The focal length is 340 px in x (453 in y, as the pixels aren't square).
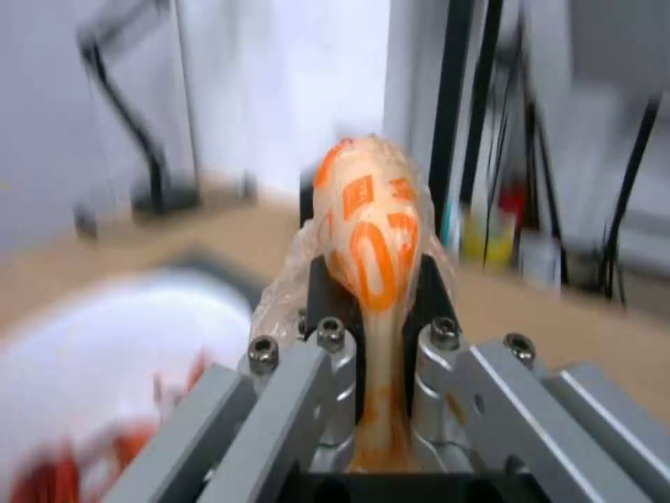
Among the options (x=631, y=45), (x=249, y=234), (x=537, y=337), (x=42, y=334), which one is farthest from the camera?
(x=631, y=45)

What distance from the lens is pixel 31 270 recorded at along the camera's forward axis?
0.532 m

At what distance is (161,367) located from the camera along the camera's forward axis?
0.367 metres

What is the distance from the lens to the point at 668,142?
212.7cm

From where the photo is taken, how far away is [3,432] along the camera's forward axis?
0.264m

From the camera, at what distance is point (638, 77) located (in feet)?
4.198

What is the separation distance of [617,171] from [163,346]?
2.870 meters

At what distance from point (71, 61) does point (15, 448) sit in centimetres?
88.1

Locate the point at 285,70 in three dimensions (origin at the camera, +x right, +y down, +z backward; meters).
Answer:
(-0.107, -0.282, -0.704)

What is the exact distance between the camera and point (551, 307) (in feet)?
1.639

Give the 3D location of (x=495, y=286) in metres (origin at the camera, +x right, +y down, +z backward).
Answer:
(0.255, 0.043, -0.538)

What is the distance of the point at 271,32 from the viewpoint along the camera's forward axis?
69.2 cm

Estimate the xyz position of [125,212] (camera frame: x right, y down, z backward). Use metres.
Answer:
(-0.432, -0.058, -0.687)

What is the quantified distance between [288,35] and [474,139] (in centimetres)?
79.4

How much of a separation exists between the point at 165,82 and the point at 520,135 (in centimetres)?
240.3

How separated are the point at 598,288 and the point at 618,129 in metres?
0.907

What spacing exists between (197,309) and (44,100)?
0.816 metres

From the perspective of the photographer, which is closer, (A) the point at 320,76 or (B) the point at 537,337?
(B) the point at 537,337

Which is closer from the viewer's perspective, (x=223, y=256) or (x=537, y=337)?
(x=537, y=337)

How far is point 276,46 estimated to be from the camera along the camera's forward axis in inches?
27.49

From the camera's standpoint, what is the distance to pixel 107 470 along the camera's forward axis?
29.5cm

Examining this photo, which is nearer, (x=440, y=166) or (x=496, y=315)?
(x=496, y=315)

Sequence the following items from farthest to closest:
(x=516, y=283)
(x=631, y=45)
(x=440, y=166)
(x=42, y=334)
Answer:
(x=631, y=45) → (x=440, y=166) → (x=516, y=283) → (x=42, y=334)
